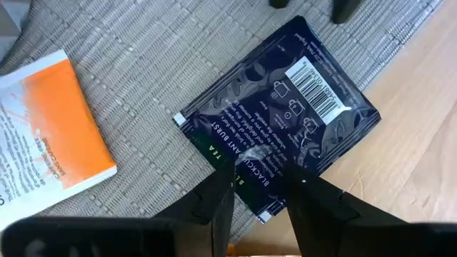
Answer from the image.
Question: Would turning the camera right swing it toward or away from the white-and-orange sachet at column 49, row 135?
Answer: away from

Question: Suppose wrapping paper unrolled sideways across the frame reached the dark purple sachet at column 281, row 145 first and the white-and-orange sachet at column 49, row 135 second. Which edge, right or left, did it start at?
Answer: right

